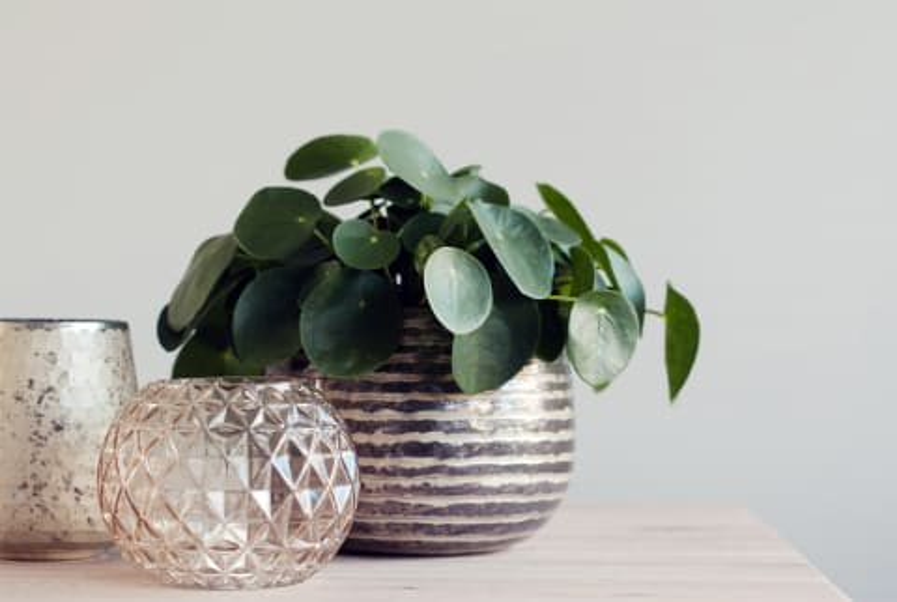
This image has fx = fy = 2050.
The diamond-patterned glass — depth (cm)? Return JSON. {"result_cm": 98.7}
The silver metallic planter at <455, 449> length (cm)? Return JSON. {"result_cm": 16.3}
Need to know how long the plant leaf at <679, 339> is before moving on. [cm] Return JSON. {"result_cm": 6.0}
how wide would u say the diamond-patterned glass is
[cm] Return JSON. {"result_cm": 12.5}
